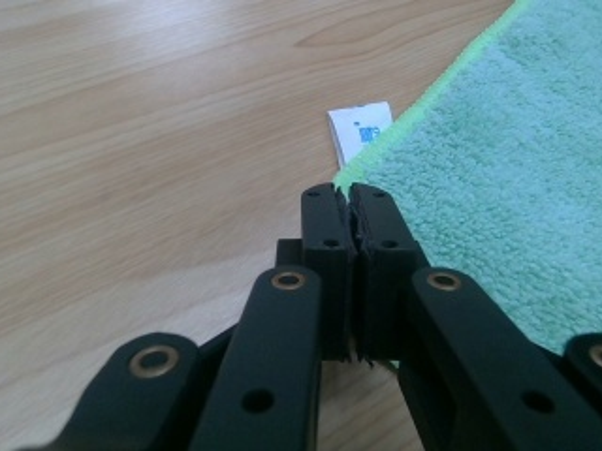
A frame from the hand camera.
What's the as-the-crow-flies distance from the surface at (552, 194) to the surface at (570, 258) (inches)?
0.8 inches
Quick one: depth of the surface at (189, 85) (inches)?
5.3 inches
What's the depth to the surface at (96, 93) (inches)?
5.1 inches
At what distance from the camera does the surface at (570, 258) appear (inches)?
4.0 inches
Please determine whether the surface at (47, 341) is closer to the camera than the surface at (125, 183). Return a boolean.
true
